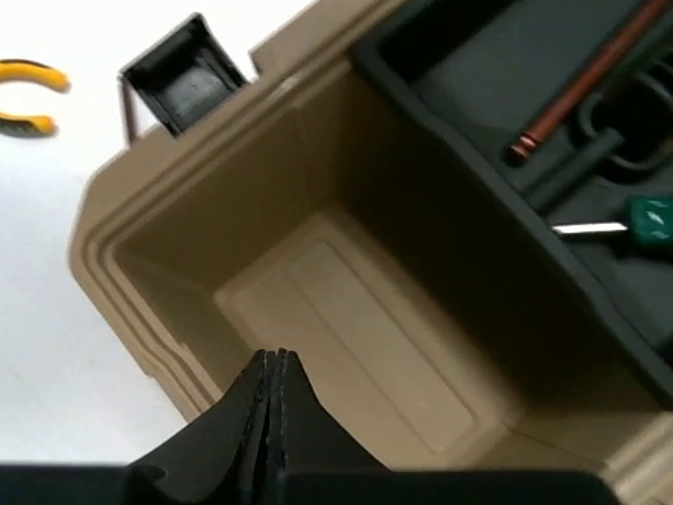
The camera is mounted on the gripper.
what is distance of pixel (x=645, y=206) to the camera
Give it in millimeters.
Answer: 267
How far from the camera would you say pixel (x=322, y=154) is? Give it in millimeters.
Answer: 338
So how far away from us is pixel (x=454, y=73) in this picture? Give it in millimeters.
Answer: 308
